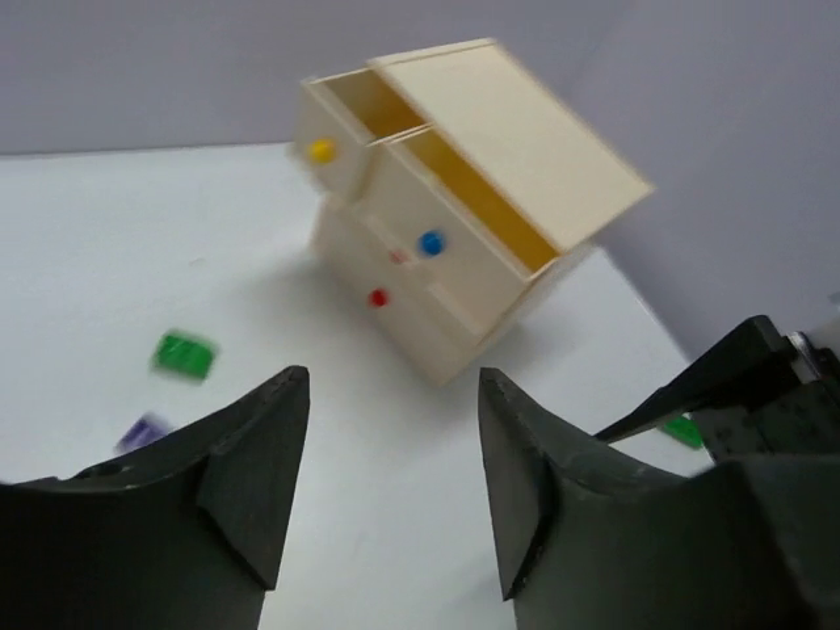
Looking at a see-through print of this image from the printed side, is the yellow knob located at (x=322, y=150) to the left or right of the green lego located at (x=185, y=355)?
Right
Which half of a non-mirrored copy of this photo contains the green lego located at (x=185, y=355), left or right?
Left
